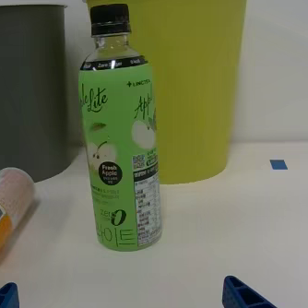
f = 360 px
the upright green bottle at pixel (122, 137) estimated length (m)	0.21
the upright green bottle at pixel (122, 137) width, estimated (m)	0.06
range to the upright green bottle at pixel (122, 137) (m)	0.29
